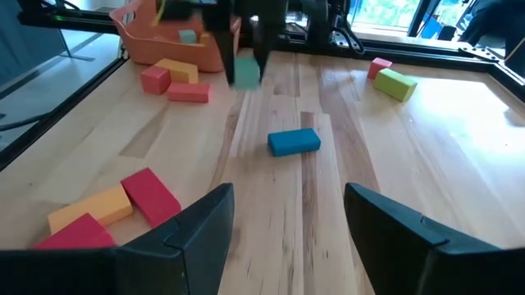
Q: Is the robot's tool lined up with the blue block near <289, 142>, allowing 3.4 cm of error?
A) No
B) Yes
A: A)
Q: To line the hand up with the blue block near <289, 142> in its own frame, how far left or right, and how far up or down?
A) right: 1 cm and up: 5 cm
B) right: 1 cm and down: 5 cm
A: B)
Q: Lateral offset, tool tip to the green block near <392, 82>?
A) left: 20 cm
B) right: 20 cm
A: B)
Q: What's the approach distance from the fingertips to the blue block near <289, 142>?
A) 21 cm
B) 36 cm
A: A)
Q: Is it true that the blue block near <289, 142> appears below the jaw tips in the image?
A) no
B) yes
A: A)
